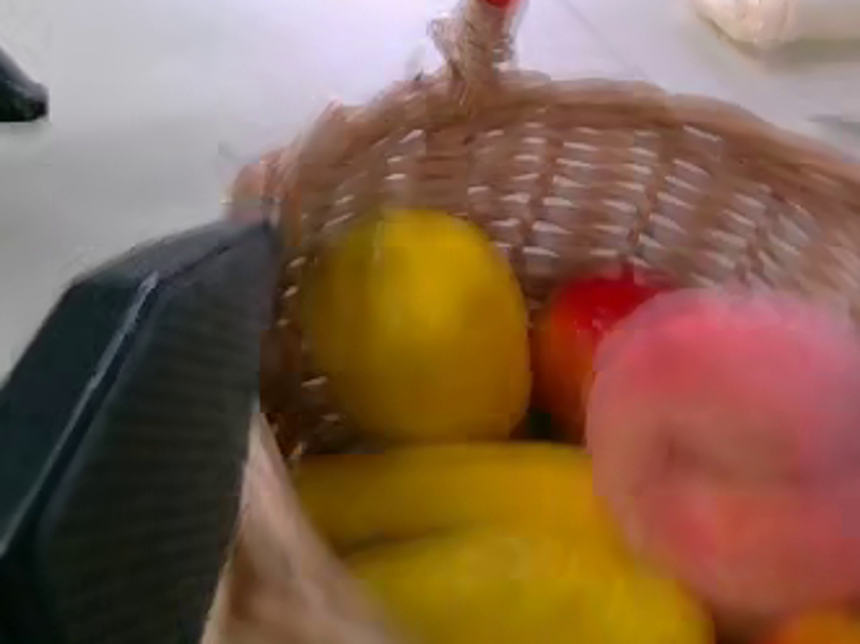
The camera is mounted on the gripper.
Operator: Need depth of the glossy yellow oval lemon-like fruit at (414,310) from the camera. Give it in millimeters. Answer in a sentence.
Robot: It's about 228 mm away.
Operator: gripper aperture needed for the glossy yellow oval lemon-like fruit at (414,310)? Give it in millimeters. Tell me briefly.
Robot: Around 52 mm, I'd say.
